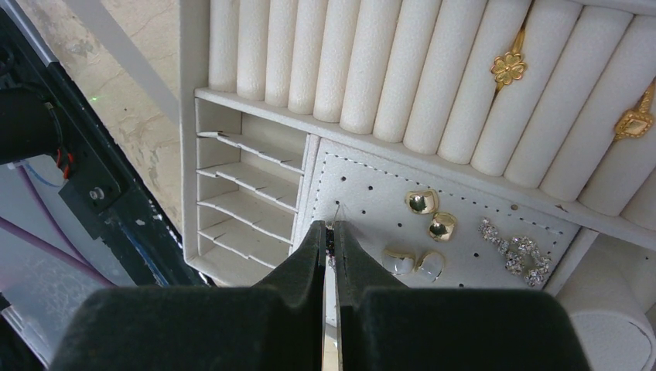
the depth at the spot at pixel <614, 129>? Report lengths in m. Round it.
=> 0.11
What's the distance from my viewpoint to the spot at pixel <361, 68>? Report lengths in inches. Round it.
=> 5
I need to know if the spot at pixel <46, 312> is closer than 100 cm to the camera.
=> Yes.
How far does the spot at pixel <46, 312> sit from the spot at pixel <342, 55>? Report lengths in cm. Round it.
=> 66
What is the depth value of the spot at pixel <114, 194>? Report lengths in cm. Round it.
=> 33
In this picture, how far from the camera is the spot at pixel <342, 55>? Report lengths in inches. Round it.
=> 5
